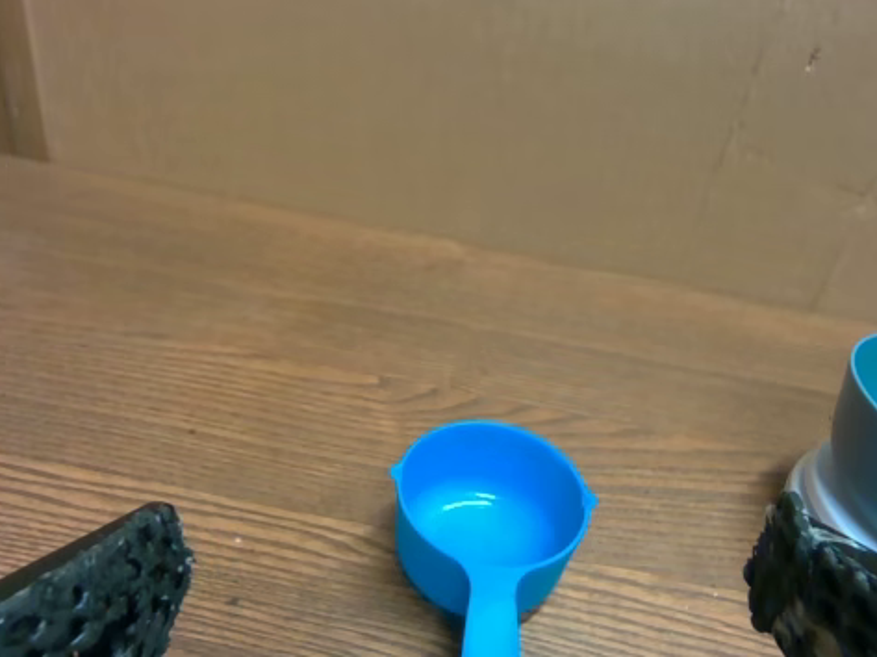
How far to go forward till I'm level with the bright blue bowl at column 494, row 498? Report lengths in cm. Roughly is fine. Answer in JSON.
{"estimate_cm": 18}

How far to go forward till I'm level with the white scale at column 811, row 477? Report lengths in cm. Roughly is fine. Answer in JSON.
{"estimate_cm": 19}

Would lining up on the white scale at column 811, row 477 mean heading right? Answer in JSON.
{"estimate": true}

